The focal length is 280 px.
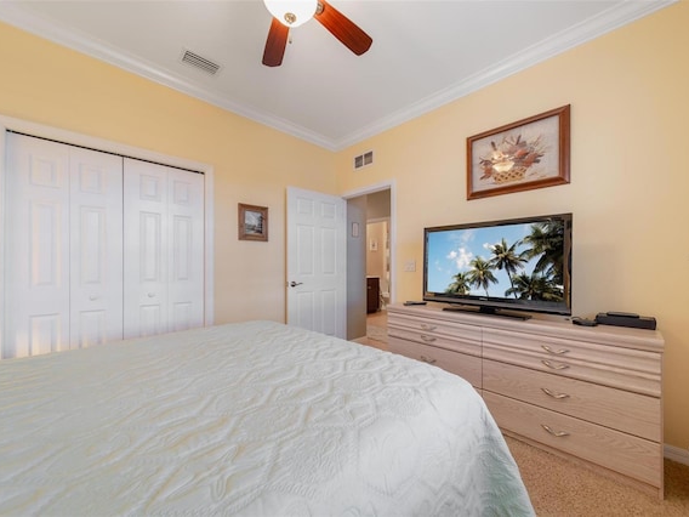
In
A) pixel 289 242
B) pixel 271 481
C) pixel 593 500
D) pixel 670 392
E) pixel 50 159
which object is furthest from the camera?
pixel 289 242

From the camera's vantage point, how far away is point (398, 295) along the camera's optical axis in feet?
10.4

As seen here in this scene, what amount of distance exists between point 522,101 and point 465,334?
1.98m

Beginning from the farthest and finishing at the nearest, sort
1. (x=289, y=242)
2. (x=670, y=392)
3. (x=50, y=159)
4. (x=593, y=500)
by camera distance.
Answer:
(x=289, y=242), (x=50, y=159), (x=670, y=392), (x=593, y=500)

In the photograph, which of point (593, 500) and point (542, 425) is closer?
point (593, 500)

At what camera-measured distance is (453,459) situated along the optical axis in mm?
866

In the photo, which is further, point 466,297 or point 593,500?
point 466,297

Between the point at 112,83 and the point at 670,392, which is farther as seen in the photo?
the point at 112,83

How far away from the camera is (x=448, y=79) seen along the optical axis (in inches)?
101

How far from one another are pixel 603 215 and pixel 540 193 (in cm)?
43

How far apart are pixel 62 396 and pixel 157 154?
2.16m

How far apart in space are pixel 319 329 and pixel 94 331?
2.21 metres

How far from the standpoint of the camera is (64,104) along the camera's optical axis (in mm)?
2080

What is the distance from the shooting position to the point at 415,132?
304 centimetres

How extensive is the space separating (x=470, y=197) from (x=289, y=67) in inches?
77.8

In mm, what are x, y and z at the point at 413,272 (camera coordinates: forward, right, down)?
(3070, 760, 157)

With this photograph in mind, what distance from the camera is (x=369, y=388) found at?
1002 millimetres

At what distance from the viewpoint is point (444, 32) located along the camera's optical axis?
6.70ft

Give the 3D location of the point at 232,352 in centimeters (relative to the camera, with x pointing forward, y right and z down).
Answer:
(143, -58, 49)

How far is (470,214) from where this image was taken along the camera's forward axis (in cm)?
260

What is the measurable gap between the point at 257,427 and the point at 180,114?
291cm

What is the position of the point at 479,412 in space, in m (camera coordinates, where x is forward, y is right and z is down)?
(1.02, 0.50, 0.57)

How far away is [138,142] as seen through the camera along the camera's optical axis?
239 cm
